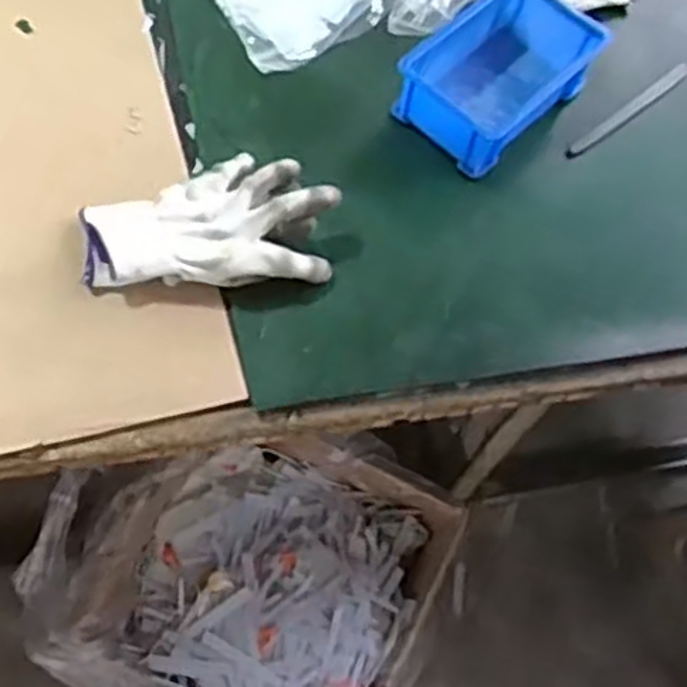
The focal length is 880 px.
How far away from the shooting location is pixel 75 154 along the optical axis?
2.214ft

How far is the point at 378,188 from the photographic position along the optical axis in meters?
0.68

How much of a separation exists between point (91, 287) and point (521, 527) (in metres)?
1.04

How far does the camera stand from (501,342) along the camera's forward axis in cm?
63.0

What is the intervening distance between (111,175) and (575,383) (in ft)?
1.22

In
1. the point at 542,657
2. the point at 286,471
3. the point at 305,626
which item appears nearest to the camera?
the point at 305,626

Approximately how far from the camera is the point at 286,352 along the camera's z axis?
2.027ft

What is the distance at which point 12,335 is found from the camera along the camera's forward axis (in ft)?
1.95

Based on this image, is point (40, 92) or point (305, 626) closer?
point (40, 92)

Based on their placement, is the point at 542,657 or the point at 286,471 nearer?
the point at 286,471

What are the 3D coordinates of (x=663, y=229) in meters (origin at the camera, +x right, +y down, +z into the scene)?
(0.227, -0.081, 0.668)

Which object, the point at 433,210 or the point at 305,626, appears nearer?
the point at 433,210

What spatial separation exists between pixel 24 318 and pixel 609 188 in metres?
0.44

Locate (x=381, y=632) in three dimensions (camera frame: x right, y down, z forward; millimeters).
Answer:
(43, 345, 1059)

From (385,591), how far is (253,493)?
0.21m

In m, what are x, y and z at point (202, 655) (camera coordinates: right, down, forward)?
(-0.166, 0.367, 1.021)

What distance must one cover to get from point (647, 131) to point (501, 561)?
3.156ft

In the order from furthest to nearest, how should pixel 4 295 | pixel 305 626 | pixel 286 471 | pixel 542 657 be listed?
pixel 542 657 > pixel 286 471 > pixel 305 626 > pixel 4 295

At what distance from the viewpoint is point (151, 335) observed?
0.61 m

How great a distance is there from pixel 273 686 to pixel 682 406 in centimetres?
70.7

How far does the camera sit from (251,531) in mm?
1102

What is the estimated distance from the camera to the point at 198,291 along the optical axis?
633 millimetres

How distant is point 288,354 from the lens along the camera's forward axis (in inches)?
24.33
